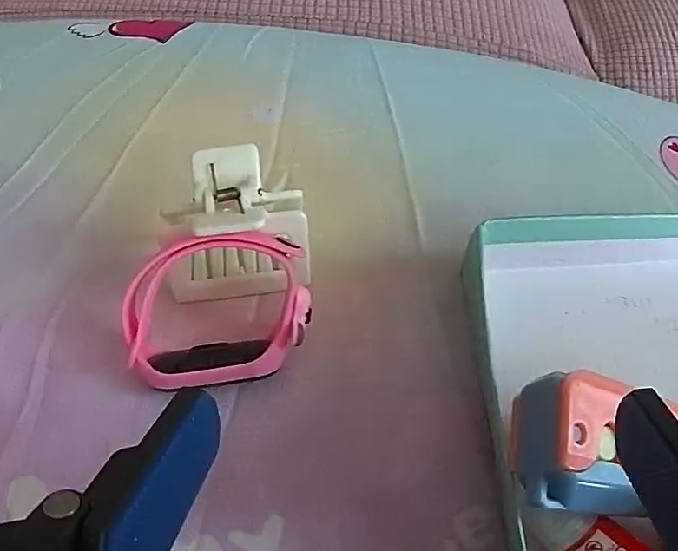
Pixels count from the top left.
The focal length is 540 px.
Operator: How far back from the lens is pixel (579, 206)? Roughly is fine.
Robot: about 22 centimeters
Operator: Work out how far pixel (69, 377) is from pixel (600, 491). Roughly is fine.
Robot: about 17 centimeters
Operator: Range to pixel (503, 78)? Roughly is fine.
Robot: about 27 centimeters
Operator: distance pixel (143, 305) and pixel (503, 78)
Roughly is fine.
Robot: about 22 centimeters
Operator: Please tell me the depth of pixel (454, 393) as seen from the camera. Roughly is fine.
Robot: about 18 centimeters
